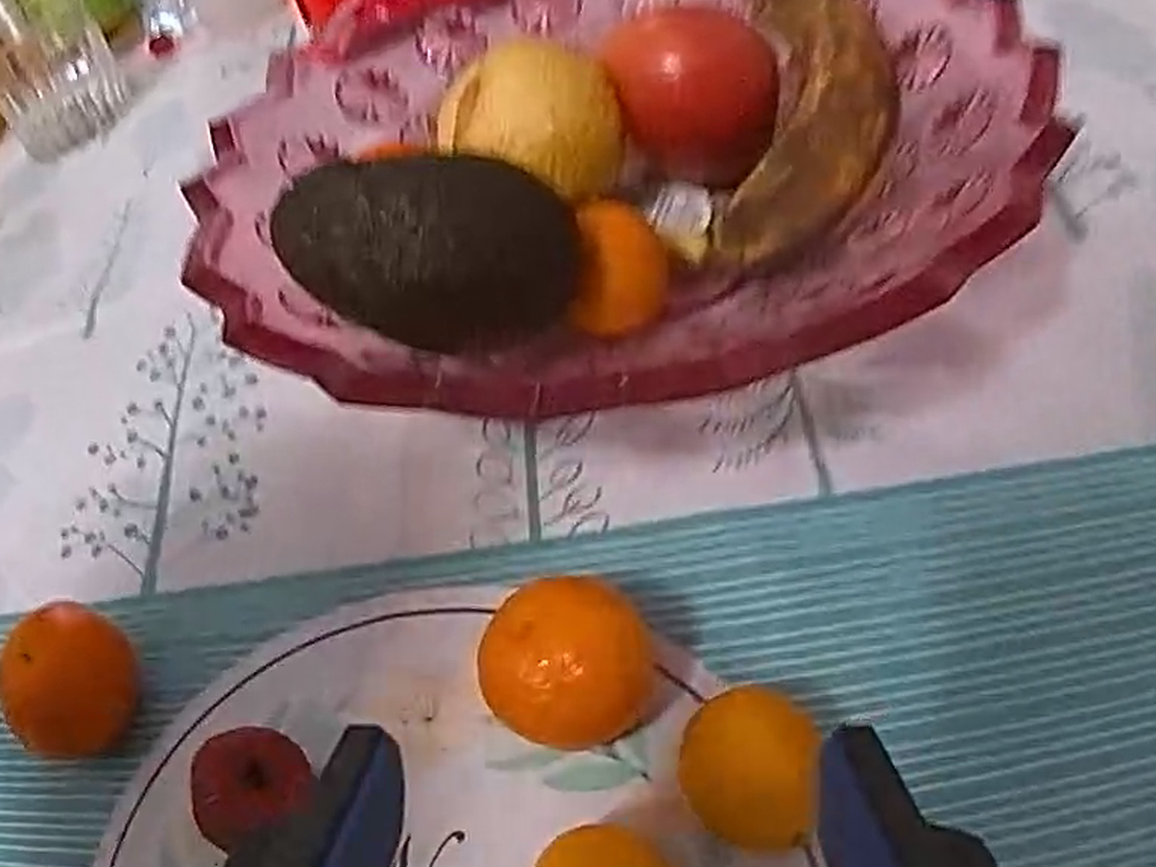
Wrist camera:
which of the orange at x=567, y=653 and the browned banana does the camera see from farther away
the browned banana

Can you estimate how wide the orange at x=567, y=653 actually is?
about 3.9 centimetres

Let me know the depth of the red apple at x=692, y=73.
about 27.0 centimetres

How much is the distance from the orange at x=567, y=653 to the browned banana at x=834, y=129?
about 17.5 centimetres

